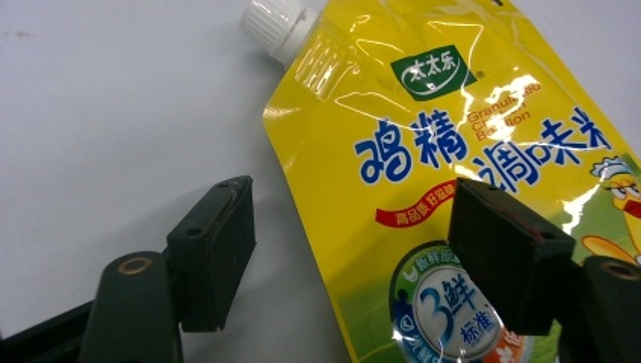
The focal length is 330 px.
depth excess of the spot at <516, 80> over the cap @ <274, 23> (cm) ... 2.1
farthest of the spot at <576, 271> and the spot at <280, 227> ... spot at <280, 227>
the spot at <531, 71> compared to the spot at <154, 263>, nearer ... spot at <154, 263>
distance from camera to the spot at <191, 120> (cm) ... 11.2
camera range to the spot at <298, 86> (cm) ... 10.9
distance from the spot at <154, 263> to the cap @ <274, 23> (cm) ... 8.4
